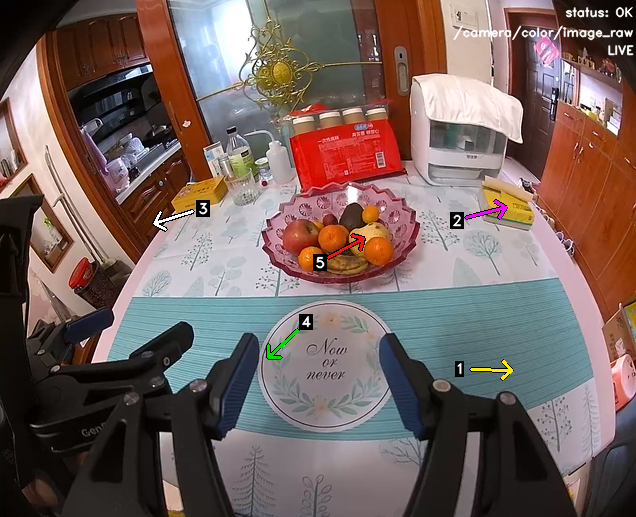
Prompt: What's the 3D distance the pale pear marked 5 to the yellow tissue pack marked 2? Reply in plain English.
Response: ~14 inches

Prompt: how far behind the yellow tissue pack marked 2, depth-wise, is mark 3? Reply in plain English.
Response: Around 38 inches, I think.

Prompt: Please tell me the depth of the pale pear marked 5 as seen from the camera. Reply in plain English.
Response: I'd say 15 inches.

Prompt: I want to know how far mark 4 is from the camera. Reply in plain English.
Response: The camera is 14 inches from mark 4.

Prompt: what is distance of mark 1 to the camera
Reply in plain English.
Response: 10 inches or so.

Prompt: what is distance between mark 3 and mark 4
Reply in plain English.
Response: The distance is about 61 inches.

